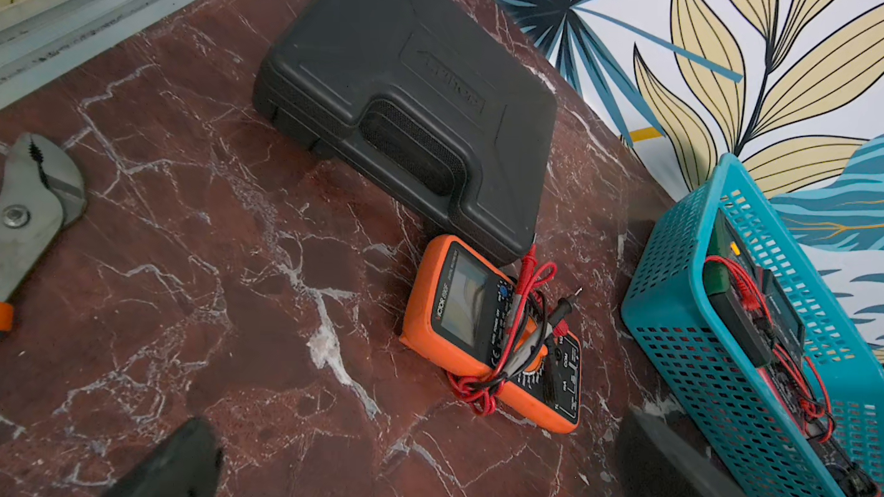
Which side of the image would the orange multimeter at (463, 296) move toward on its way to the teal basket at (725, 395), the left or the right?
right
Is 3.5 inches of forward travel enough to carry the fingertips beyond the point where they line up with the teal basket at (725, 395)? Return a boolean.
false
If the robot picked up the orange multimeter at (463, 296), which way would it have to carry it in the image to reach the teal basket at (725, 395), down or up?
down
